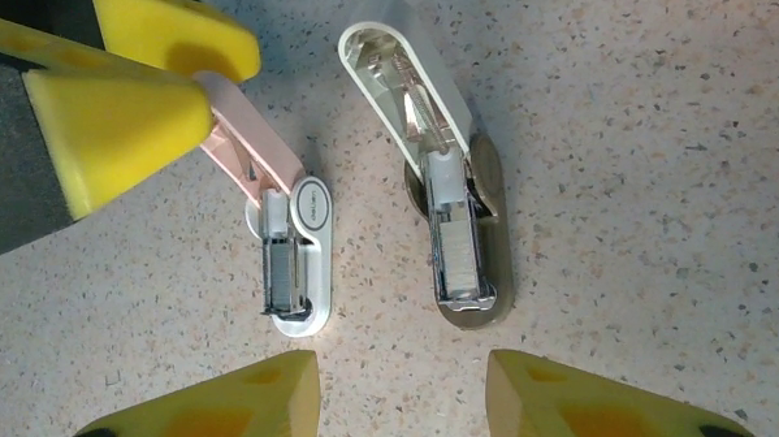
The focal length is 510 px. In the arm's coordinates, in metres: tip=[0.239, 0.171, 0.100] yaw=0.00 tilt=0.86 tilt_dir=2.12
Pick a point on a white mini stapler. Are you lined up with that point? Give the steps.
White mini stapler: pixel (298, 262)
Where the gripper would land if it went straight down: (542, 346)
Offset right in the picture ≈ -0.095 m
Offset up in the picture ≈ 0.032 m
Picture right, in the arm's axes = (cos(yaw), sin(yaw)) = (cos(0.00), sin(0.00)) = (1.000, 0.000)
Picture up, in the arm's axes = (-sin(yaw), cos(yaw)) = (0.000, 1.000)
Move = offset right × picture right + offset up × picture up = -0.095 × (1.000, 0.000) + 0.032 × (0.000, 1.000) = (-0.095, 0.032) m
Target = tip + move = (0.239, 0.171) + (-0.095, 0.032) = (0.144, 0.203) m
Length of the move = √((-0.095)² + 0.032²) = 0.100 m
Lined up (within 0.02 m)? 0.100 ≥ 0.02, so no
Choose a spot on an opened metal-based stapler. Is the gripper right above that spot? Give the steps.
Opened metal-based stapler: pixel (448, 211)
Where the gripper would land if it went straight down: (542, 346)
Offset right in the picture ≈ -0.022 m
Offset up in the picture ≈ 0.044 m
Picture right, in the arm's axes = (cos(yaw), sin(yaw)) = (cos(0.00), sin(0.00)) = (1.000, 0.000)
Picture up, in the arm's axes = (-sin(yaw), cos(yaw)) = (0.000, 1.000)
Move = offset right × picture right + offset up × picture up = -0.022 × (1.000, 0.000) + 0.044 × (0.000, 1.000) = (-0.022, 0.044) m
Target = tip + move = (0.239, 0.171) + (-0.022, 0.044) = (0.217, 0.215) m
Length of the move = √((-0.022)² + 0.044²) = 0.049 m
Lined up (within 0.02 m)? 0.049 ≥ 0.02, so no
